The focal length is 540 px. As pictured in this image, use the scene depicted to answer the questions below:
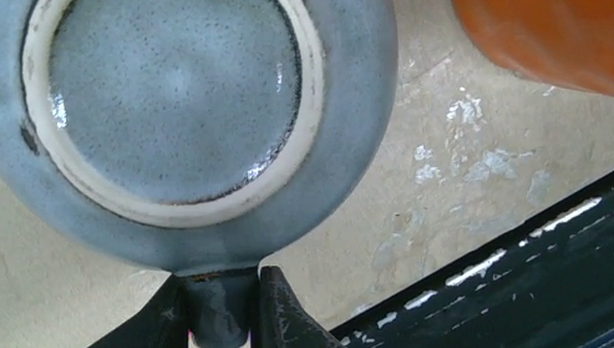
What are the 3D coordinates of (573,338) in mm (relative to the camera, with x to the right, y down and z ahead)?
(109, 68, 227)

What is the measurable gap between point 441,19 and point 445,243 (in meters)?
0.083

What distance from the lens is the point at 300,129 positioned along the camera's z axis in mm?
101

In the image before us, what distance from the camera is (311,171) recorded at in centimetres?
10.4

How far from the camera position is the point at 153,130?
0.097m

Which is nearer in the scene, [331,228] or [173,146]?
[173,146]

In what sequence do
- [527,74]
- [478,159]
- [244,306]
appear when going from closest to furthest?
[244,306] → [527,74] → [478,159]

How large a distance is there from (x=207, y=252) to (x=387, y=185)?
0.106m

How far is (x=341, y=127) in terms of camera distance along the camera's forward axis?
0.104 meters

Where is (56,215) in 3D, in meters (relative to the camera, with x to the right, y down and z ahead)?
(-0.049, 0.008, 0.101)

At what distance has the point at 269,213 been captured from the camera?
0.105 m

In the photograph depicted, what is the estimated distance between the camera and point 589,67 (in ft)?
0.452

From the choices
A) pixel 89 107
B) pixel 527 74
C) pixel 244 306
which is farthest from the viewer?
pixel 527 74

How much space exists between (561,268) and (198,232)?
0.552 feet

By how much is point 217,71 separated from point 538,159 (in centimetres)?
15.0

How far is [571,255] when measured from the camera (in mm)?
217

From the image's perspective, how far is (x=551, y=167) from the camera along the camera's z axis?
0.681 feet

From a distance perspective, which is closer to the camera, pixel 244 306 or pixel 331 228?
pixel 244 306

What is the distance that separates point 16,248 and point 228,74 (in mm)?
133

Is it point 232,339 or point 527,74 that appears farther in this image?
point 527,74

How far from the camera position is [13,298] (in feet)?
0.620

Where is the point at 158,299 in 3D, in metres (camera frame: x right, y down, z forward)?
(-0.033, 0.028, 0.116)
